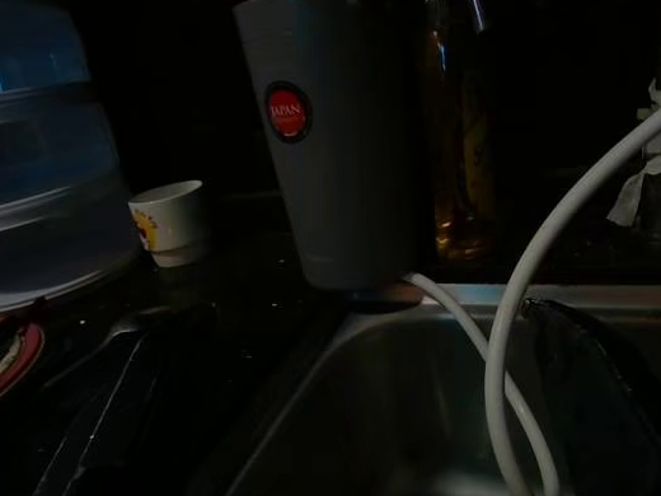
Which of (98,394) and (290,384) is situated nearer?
(98,394)

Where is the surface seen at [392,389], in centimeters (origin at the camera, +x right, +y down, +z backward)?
(5.5, 12.4, -45.0)

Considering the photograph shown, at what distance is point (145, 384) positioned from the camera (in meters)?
0.073

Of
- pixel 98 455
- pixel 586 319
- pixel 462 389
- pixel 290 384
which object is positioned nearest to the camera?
pixel 98 455

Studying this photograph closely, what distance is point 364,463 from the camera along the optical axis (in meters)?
0.451

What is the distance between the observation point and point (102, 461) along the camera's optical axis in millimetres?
63

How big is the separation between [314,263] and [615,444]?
1.270ft

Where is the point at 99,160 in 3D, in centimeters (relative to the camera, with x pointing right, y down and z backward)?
(-27.2, -10.4, -60.0)

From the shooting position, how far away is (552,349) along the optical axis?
0.094m

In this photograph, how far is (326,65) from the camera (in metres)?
0.371

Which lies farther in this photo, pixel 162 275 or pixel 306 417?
pixel 162 275

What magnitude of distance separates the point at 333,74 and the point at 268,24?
61 millimetres

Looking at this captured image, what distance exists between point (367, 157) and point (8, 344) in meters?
0.336

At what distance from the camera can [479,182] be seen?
1.431ft

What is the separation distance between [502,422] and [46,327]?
42.9 centimetres

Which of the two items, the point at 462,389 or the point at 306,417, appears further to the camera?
the point at 462,389

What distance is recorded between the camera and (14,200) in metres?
0.530

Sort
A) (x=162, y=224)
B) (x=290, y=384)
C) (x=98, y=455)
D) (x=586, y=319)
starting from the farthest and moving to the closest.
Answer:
(x=162, y=224)
(x=290, y=384)
(x=586, y=319)
(x=98, y=455)

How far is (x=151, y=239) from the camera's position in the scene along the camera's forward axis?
22.78 inches

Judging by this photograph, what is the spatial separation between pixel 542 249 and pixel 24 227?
0.518m

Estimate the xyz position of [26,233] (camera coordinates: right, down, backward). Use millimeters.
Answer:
(-329, -16, -550)

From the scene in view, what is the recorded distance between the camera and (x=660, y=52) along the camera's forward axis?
0.362 metres

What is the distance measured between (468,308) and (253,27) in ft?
0.944
